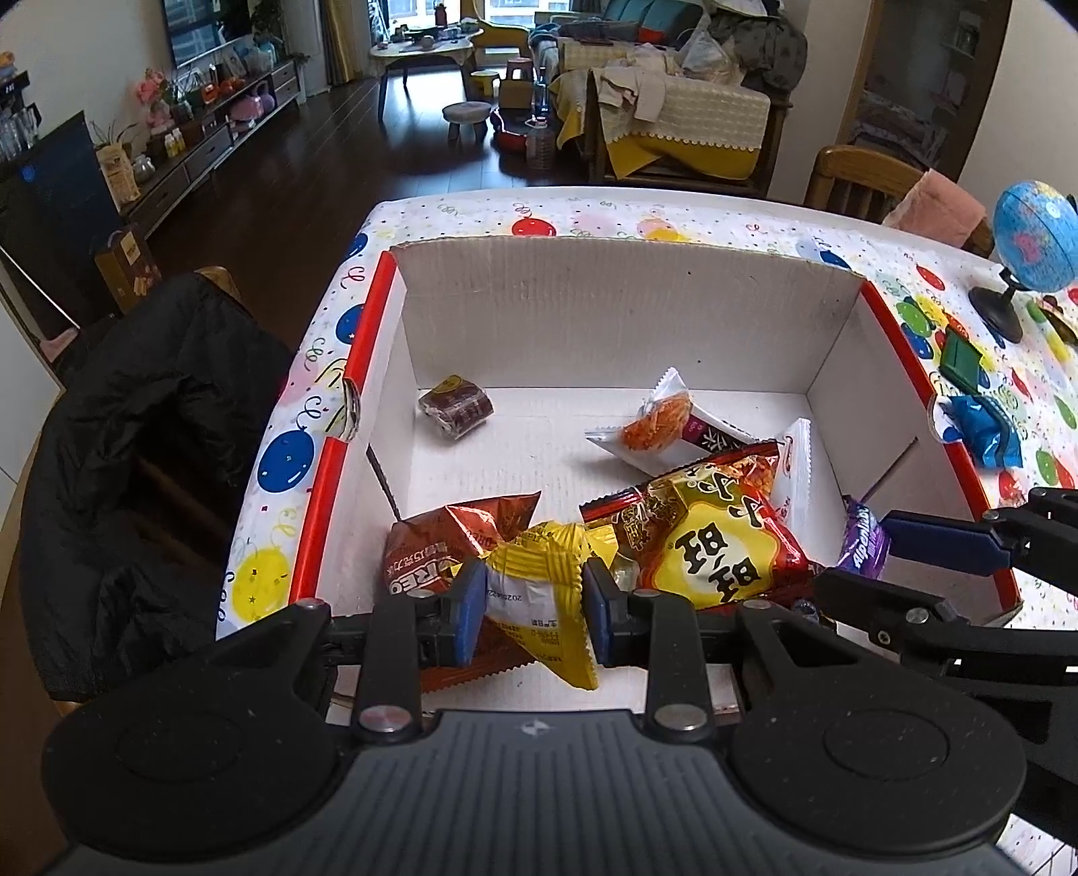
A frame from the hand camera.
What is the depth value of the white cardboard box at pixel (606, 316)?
0.278 metres
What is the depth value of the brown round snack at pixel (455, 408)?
0.279 metres
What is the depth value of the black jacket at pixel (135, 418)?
0.322 metres
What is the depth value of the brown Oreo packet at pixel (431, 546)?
0.196 metres
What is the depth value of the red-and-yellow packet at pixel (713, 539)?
0.194 metres
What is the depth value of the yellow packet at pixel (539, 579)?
0.144 metres
